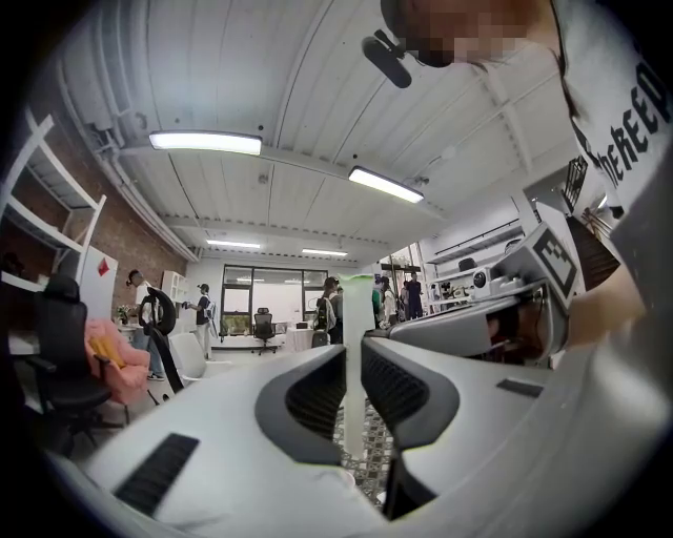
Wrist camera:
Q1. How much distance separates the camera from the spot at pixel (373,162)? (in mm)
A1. The camera is 1708 mm from the spot at pixel (373,162).

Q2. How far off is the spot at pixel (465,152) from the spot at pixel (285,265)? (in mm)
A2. I'd say 4319 mm.

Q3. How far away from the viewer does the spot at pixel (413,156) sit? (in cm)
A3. Approximately 159.2 cm.

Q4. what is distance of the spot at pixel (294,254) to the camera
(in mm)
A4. Estimated at 4149 mm.

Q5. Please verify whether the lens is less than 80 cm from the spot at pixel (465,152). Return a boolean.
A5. False

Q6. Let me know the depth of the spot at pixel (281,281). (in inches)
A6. That's 155.6 in.

